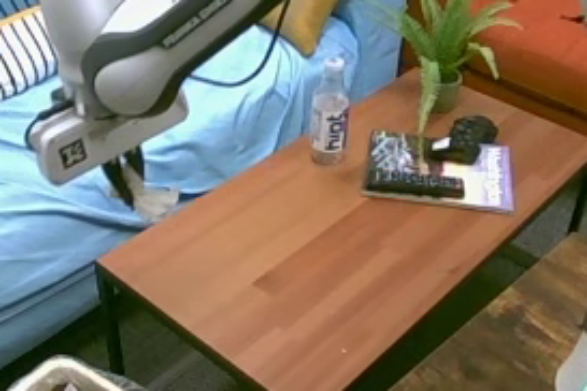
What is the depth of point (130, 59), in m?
0.849
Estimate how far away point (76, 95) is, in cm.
99.9
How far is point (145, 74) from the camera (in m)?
0.854
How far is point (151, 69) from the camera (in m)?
0.852
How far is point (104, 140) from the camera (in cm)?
105.1
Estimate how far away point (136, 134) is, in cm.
107.7
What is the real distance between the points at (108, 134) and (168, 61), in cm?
23.4
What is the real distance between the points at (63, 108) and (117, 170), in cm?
12.4
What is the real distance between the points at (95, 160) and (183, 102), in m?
0.135
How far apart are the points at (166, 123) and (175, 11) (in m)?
0.295
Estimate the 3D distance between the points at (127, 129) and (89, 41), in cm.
15.3
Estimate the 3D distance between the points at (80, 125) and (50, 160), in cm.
5.4
